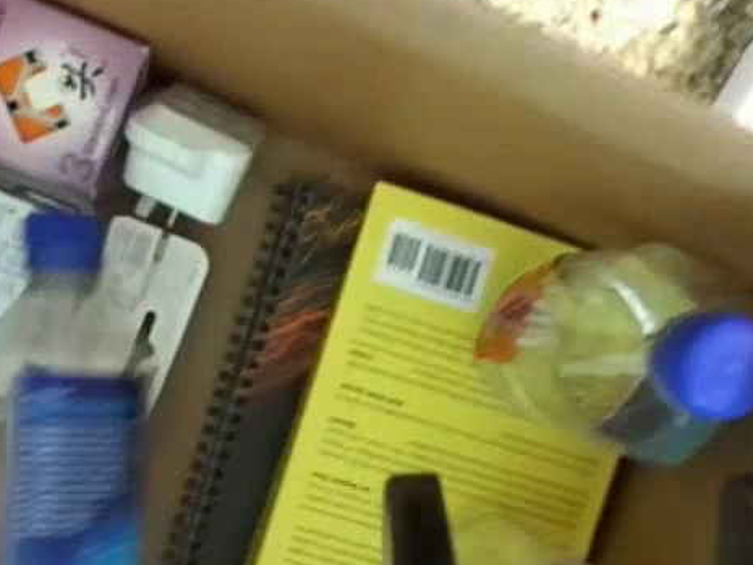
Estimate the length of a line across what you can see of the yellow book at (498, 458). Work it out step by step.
Physical size ~ 13.7 cm
Endpoints: (308, 395), (605, 494)
Size in the image = sqrt((605 - 308)**2 + (494 - 395)**2) = 313 px
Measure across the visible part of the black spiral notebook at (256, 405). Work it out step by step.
Physical size ~ 3.8 cm
Endpoints: (214, 392), (295, 418)
Size in the image = sqrt((295 - 214)**2 + (418 - 392)**2) = 85 px
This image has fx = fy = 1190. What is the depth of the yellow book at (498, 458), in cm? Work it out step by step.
Distance from the camera = focal length * physical size / size in the image = 1190 * 13.7 / 313 = 52.1 cm
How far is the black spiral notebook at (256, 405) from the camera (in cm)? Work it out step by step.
Distance from the camera = focal length * physical size / size in the image = 1190 * 3.8 / 85 = 53.2 cm
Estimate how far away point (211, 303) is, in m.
0.524
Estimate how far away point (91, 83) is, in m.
0.453
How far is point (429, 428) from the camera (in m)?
0.508
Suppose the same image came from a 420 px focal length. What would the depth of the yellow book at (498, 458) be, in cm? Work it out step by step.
Distance from the camera = focal length * physical size / size in the image = 420 * 13.7 / 313 = 18.4 cm
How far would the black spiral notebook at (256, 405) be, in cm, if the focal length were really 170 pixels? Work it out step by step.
Distance from the camera = focal length * physical size / size in the image = 170 * 3.8 / 85 = 7.6 cm
